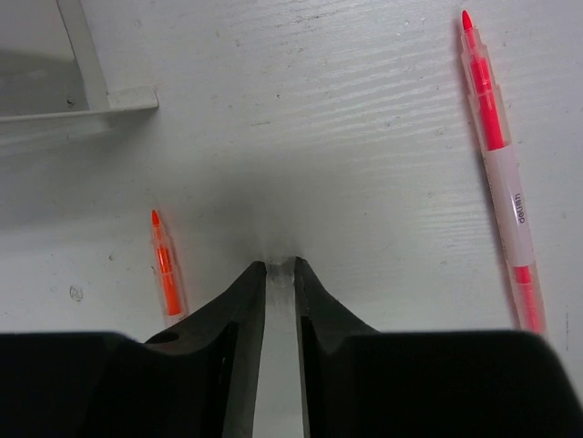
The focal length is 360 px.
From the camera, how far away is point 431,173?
135mm

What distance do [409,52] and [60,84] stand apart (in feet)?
0.41

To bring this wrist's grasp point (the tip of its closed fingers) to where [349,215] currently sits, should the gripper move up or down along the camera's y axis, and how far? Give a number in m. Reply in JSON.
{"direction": "up", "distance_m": 0.021}

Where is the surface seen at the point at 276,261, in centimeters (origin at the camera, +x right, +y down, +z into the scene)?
(-0.7, 1.7, 15.0)

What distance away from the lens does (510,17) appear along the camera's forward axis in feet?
0.38

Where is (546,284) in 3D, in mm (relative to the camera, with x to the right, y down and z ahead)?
(105, 26, 148)

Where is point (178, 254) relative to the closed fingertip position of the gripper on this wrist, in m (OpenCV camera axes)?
(-0.043, -0.006, 0.002)

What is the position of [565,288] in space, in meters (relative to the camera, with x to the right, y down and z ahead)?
(0.114, 0.028, 0.149)

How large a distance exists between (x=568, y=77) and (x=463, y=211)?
56mm

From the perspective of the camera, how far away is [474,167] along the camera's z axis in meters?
0.13

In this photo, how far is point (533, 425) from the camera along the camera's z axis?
0.093ft

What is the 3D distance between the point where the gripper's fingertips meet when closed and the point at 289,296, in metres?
0.01

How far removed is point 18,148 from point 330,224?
0.12 m

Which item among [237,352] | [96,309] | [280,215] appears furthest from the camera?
[96,309]

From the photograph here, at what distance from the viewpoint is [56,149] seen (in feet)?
0.45

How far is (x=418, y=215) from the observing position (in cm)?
14.1

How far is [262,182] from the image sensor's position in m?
0.14

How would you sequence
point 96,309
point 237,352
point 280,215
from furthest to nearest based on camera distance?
point 96,309
point 280,215
point 237,352

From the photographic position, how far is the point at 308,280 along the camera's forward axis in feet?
0.38

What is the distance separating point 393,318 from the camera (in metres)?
0.16

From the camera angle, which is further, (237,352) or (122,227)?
(122,227)

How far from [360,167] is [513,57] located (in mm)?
62

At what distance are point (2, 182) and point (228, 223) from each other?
0.304 ft

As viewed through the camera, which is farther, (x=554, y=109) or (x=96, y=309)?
(x=96, y=309)

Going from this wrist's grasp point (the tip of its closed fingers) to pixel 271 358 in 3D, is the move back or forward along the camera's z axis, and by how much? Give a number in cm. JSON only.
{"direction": "forward", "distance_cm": 1.9}

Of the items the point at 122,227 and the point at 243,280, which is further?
the point at 122,227

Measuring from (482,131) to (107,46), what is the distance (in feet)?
0.44
